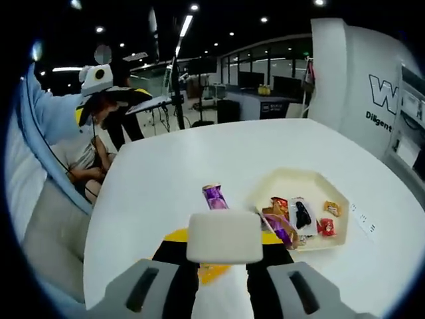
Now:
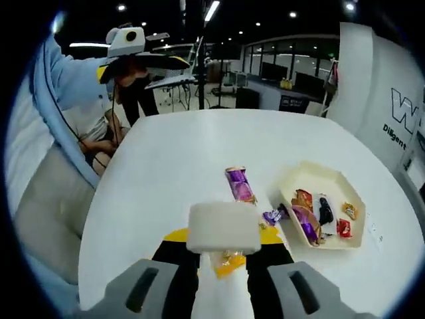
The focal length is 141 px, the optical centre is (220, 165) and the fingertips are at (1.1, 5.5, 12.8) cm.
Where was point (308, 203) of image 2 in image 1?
[283, 209]
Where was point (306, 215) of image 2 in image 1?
[279, 222]
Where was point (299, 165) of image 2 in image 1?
[273, 174]
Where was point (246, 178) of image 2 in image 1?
[221, 194]
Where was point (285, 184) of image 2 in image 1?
[259, 194]
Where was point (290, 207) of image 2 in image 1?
[263, 216]
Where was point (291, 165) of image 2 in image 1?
[268, 173]
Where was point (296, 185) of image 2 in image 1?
[271, 193]
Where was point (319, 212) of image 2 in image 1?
[296, 216]
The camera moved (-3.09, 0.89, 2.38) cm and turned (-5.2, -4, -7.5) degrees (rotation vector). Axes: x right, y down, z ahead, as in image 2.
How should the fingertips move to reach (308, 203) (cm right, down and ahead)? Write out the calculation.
Same point in image 1: (283, 209)
Lens distortion: too large to triangulate
Depth by eye: about 20.0 cm
Right of the camera: about 15.1 cm
Down from the camera: about 6.5 cm
From the fingertips = (right, down, depth) - fingertips = (15.1, 6.5, 20.0) - (1.1, 5.5, 12.8) = (14.0, 1.0, 7.2) cm
Between the fingers? no
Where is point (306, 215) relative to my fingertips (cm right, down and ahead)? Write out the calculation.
Same point in image 1: (279, 222)
Lens distortion: too large to triangulate
Depth by eye: about 16.0 cm
Right of the camera: about 12.0 cm
Down from the camera: about 7.0 cm
From the fingertips = (right, down, depth) - fingertips = (12.0, 7.0, 16.0) - (1.1, 5.5, 12.8) = (10.9, 1.5, 3.2) cm
Between the fingers? no
